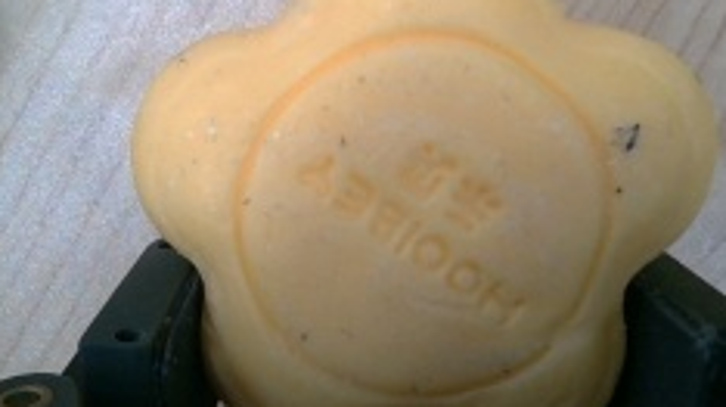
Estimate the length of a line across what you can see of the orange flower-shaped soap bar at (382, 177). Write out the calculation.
Actual size ≈ 5.6 cm
Endpoints: (211, 39), (619, 368)
Size in pixels = √((619 − 211)² + (368 − 39)²) = 524 px
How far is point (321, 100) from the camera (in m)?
0.061
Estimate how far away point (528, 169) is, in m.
0.062
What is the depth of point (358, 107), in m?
0.061
